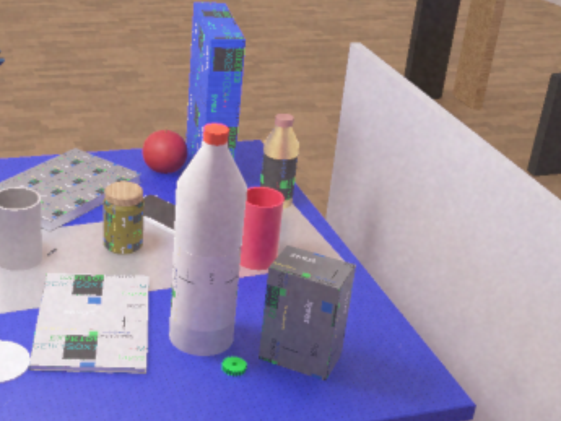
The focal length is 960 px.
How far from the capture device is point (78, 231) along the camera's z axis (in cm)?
152.7

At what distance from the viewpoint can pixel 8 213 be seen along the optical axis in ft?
4.470

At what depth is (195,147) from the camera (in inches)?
68.25

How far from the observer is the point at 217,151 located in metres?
1.167

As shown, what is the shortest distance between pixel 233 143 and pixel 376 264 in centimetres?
40.5

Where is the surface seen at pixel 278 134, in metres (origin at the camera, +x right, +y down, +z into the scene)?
(-0.003, -0.127, 1.608)

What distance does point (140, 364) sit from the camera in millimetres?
1230

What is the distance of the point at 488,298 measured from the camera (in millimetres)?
1521

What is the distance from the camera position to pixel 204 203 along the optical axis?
1.169m

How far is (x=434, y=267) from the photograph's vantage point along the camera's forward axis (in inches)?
65.58

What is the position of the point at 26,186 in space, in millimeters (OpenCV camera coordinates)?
(-429, -42, 1605)

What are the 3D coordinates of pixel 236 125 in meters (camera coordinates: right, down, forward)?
(-0.075, -0.144, 1.641)

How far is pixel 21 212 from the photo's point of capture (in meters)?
1.365
